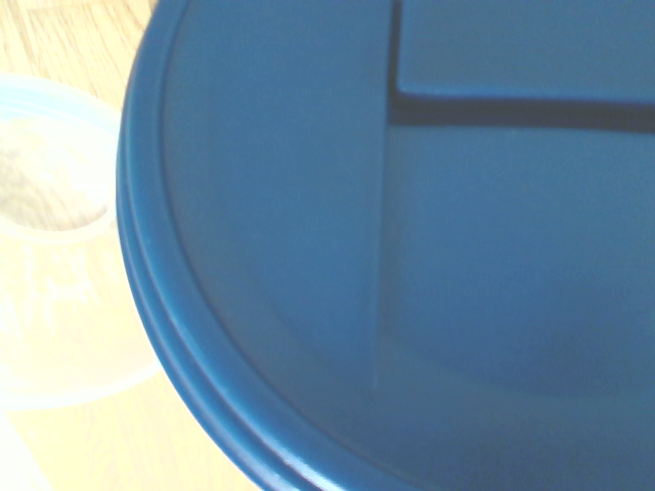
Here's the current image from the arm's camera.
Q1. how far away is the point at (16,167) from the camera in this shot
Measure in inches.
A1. around 13.1 inches

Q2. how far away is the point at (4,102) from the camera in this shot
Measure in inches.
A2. around 12.2 inches

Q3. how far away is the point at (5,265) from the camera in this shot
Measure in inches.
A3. around 14.4 inches

